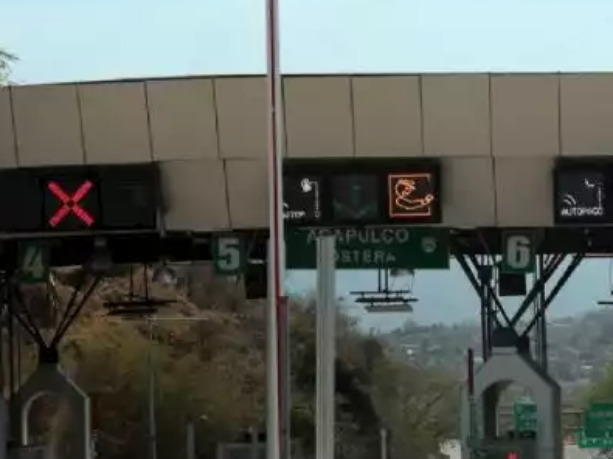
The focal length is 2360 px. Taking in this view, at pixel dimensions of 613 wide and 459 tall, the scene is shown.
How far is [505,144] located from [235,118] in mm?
4153

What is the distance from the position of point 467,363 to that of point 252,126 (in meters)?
21.0

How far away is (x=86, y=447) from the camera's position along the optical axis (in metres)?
43.0

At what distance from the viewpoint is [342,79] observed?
117ft

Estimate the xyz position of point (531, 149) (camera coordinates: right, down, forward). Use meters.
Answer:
(3.45, -1.23, 36.19)

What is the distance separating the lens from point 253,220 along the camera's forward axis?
3666 cm

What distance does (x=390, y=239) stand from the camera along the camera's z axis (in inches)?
1462

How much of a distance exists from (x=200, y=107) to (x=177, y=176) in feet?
4.00

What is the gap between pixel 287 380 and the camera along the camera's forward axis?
50.1ft

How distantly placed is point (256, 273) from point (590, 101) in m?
6.69

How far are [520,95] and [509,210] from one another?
1.84 metres

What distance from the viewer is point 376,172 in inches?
1434

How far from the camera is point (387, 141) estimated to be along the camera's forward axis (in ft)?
119

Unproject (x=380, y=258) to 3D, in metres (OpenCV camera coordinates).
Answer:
(1.17, 0.45, 37.17)

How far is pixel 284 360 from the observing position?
1475cm

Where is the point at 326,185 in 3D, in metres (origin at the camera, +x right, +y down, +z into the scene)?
(0.31, -0.68, 36.29)

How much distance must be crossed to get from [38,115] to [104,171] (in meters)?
1.34

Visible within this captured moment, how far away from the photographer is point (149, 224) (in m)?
36.8
